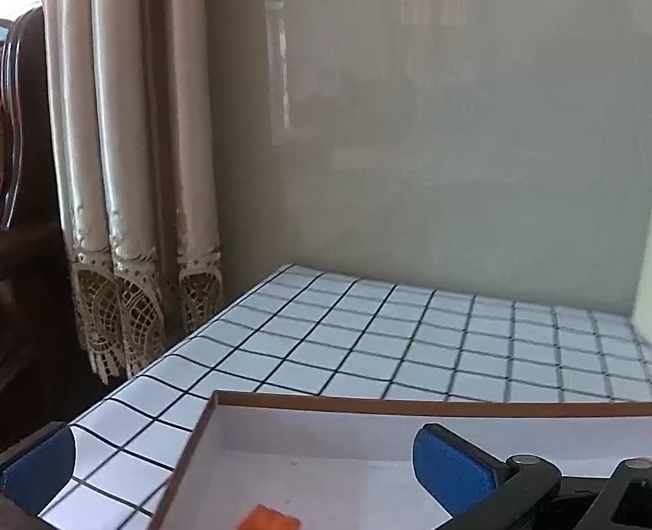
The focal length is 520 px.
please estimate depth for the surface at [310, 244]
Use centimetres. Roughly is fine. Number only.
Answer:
66
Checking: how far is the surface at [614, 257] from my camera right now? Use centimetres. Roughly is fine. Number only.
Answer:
53
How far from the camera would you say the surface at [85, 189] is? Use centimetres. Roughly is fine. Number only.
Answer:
57
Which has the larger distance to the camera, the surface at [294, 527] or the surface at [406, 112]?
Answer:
surface at [406, 112]
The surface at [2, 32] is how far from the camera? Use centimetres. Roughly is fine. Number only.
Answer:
63
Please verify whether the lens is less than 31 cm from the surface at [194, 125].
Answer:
No
